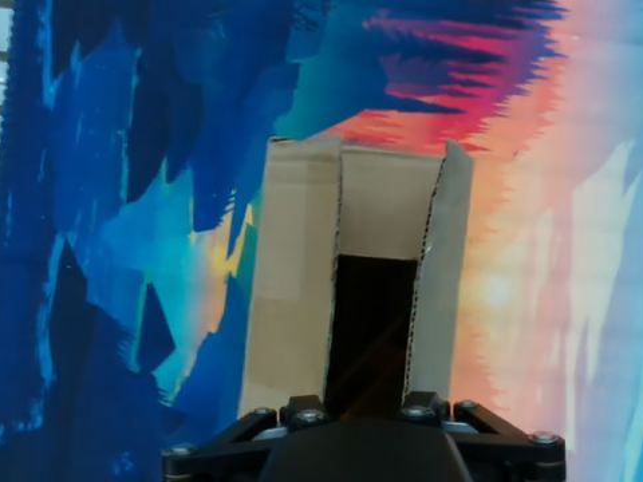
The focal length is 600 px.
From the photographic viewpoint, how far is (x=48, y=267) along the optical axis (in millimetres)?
470

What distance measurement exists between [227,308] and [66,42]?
0.231 metres

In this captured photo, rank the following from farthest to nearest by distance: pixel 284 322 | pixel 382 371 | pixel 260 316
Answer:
pixel 382 371
pixel 260 316
pixel 284 322

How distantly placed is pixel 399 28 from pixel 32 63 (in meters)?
0.275

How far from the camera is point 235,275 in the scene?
0.463 m

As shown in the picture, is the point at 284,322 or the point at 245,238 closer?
the point at 284,322

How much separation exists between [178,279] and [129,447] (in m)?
0.132

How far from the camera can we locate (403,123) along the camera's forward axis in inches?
18.02

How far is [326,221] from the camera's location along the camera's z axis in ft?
0.947

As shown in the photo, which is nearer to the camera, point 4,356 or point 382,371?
point 382,371

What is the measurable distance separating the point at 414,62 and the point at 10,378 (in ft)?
1.265

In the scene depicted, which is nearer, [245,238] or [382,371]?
[382,371]

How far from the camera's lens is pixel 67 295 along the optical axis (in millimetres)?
469

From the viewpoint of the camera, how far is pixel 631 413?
453 mm

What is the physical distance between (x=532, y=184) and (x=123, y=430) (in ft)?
1.185

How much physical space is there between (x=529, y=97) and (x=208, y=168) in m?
0.250

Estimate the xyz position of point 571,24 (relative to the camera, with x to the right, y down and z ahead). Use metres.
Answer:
(0.190, -0.165, 0.452)

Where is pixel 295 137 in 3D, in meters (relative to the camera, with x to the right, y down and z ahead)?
(-0.020, -0.078, 0.461)

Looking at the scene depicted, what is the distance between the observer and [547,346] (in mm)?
454

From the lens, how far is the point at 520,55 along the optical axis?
454 mm

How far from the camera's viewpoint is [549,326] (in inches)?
17.88

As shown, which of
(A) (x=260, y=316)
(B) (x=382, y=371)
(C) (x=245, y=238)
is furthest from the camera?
(C) (x=245, y=238)

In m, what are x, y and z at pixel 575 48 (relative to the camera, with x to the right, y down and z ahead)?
(0.193, -0.147, 0.452)
